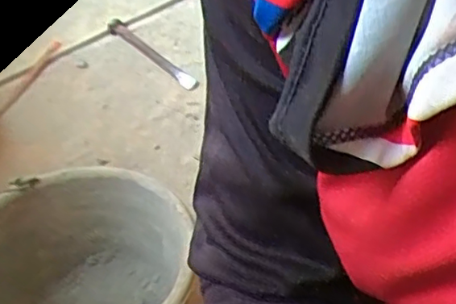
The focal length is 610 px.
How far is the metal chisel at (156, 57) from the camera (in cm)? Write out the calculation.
Endpoints: (109, 22), (196, 87)
Actual span ≈ 18.6 cm
Span in pixels = sqrt((196 - 109)^2 + (87 - 22)^2) = 109 px
Depth = focal length * actual span / span in pixels = 610 * 18.6 / 109 = 104.1 cm
